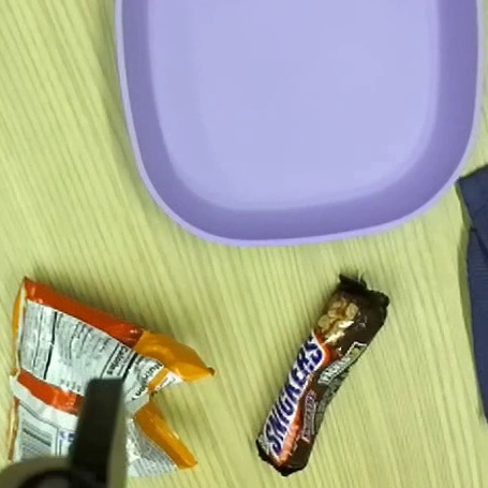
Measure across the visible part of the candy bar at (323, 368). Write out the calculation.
Physical span ~ 12.0 cm
Edge pixels: (271, 465), (368, 288)
Apparent span = sqrt((368 - 271)**2 + (465 - 288)**2) = 202 px
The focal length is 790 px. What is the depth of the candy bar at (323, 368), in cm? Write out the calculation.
Depth = focal length * physical span / apparent span = 790 * 12.0 / 202 = 46.9 cm
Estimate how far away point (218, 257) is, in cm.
46.2
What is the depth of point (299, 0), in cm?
41.8
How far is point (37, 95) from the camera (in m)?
0.434
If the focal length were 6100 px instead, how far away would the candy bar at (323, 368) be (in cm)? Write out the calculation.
Depth = focal length * physical span / apparent span = 6100 * 12.0 / 202 = 362.4 cm
